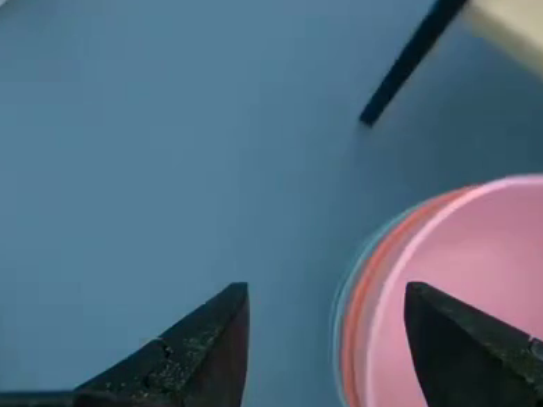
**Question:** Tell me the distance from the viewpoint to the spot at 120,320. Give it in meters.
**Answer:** approximately 0.295 m

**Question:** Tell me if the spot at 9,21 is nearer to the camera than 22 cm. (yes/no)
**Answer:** no

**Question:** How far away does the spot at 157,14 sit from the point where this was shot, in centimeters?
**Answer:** approximately 32.9 cm

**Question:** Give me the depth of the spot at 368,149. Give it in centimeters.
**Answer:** approximately 32.0 cm

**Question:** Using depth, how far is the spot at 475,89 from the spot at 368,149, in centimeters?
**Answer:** approximately 9.4 cm

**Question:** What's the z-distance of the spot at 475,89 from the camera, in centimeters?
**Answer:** approximately 33.0 cm

